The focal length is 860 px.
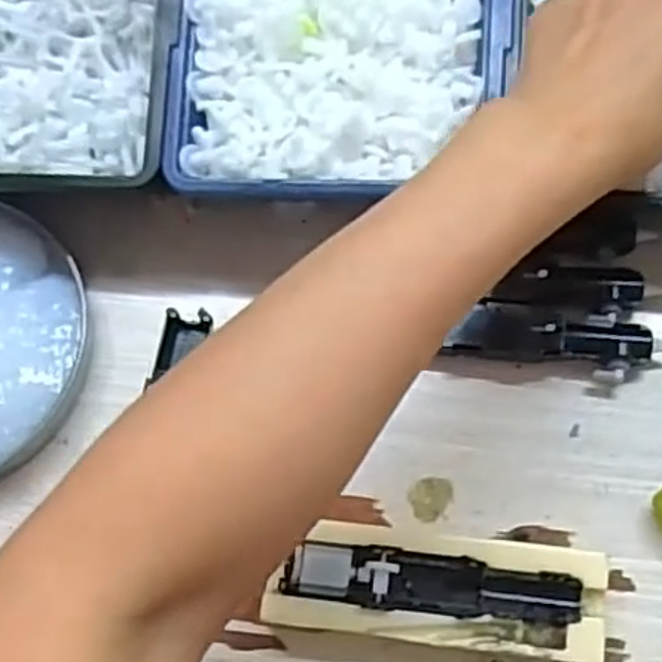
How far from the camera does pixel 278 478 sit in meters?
0.231

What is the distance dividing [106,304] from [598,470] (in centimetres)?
24.2

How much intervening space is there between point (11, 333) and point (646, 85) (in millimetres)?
287

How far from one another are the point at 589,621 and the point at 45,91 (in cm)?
34.5

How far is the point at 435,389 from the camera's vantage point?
0.395 meters

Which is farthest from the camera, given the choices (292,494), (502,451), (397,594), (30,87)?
(30,87)

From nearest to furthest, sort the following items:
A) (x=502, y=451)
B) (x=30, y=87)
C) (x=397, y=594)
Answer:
(x=397, y=594) → (x=502, y=451) → (x=30, y=87)

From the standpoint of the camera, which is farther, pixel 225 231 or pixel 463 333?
pixel 225 231

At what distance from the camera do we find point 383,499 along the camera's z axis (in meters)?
0.379

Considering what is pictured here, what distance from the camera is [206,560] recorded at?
0.730 ft

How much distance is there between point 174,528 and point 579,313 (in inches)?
9.33

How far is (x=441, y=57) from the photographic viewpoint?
38.2cm

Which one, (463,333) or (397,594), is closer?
(397,594)

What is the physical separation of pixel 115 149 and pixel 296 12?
0.348ft

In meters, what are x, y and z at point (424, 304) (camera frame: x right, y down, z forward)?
(0.028, -0.008, 0.252)

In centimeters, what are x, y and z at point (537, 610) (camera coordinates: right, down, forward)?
(8.4, 11.3, 33.7)

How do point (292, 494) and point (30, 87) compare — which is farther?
point (30, 87)

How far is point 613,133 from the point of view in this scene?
0.939 ft

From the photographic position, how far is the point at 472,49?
0.385 metres

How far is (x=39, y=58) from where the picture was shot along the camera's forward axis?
1.453 ft

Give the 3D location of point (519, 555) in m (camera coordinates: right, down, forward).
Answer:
(0.078, 0.093, 0.346)

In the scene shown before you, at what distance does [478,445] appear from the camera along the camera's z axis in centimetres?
38.3

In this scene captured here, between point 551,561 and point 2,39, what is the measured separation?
0.357 metres
